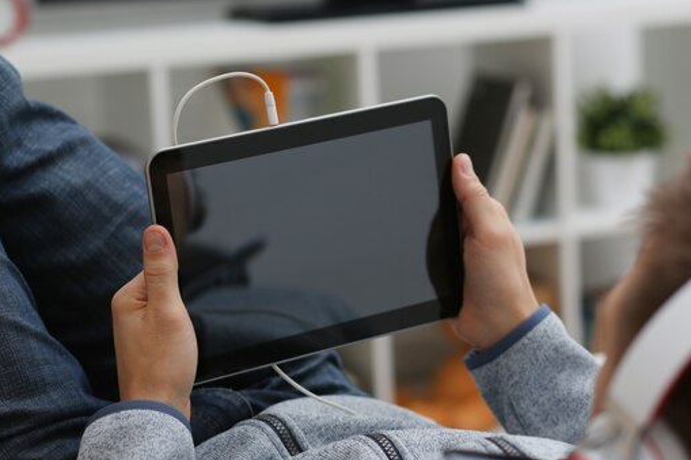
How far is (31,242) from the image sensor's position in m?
1.00

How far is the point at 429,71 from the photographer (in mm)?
2760

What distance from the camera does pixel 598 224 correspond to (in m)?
2.56

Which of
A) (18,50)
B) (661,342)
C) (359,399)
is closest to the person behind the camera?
(661,342)

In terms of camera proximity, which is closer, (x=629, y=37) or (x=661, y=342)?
(x=661, y=342)

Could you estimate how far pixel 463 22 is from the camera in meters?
2.40

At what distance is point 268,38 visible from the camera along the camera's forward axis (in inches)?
89.6

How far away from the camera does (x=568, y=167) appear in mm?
2503

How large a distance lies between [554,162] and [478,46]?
14.0 inches

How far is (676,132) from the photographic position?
2.83 meters

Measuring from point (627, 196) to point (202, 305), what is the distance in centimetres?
181

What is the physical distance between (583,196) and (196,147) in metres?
1.94

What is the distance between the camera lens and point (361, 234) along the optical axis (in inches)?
40.3

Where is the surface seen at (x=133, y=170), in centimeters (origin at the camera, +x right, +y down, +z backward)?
(-17, -5, -107)

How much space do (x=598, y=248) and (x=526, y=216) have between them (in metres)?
0.45

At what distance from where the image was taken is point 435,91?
9.11ft

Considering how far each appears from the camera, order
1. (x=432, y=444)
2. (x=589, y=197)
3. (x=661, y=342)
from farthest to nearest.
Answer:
(x=589, y=197) > (x=432, y=444) > (x=661, y=342)

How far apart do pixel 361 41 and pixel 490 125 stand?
342mm

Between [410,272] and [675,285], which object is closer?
[675,285]

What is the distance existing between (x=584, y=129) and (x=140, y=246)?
1.78m

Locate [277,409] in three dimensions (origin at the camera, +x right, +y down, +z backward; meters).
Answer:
(-0.05, 0.13, -0.98)

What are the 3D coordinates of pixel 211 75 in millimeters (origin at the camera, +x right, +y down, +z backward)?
(-263, -303, -2596)
